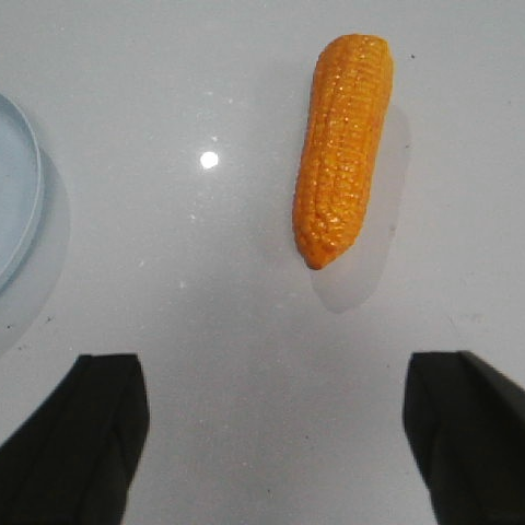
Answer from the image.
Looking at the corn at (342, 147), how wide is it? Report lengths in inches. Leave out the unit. 1.5
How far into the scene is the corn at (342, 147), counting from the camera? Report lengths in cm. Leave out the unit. 27.6
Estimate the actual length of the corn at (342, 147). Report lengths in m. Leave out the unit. 0.130
